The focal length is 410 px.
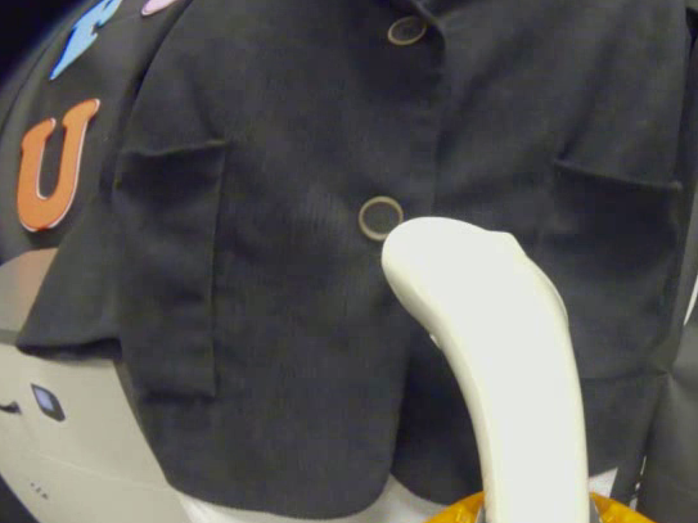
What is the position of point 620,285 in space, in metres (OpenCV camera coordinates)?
(0.164, 0.014, 0.213)

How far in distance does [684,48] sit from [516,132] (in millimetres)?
175

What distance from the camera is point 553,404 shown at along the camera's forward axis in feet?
0.326

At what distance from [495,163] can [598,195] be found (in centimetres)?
6.3

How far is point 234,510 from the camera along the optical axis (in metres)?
0.240

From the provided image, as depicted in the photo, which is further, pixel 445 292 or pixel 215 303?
pixel 215 303

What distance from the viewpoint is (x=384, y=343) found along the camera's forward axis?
0.227 meters

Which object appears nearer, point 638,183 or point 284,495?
point 638,183

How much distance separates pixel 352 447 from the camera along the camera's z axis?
0.739ft

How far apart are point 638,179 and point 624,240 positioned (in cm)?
4.7

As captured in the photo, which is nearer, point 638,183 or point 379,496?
point 638,183

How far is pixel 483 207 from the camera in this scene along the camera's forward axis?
21.5 centimetres

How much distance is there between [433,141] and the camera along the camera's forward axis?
0.214 m

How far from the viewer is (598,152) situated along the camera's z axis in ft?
0.677

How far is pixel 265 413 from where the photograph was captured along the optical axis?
0.228 meters

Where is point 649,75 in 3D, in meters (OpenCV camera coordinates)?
(0.173, -0.158, 0.198)

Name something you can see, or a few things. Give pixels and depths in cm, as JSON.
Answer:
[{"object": "garment steamer", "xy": [509, 378], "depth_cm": 10.7}, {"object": "dark jacket", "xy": [379, 198], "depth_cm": 21.8}]

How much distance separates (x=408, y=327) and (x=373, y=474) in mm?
107
